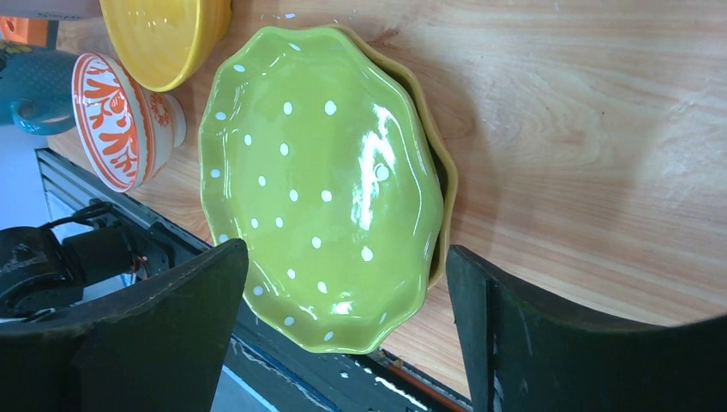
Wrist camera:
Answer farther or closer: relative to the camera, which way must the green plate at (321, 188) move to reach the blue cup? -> Farther.
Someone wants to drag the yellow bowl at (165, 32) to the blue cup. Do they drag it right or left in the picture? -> Left.
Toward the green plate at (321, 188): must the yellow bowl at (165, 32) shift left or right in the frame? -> Right.
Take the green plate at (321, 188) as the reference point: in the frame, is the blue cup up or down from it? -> Up.
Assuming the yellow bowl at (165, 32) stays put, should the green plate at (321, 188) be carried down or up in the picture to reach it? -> Up.
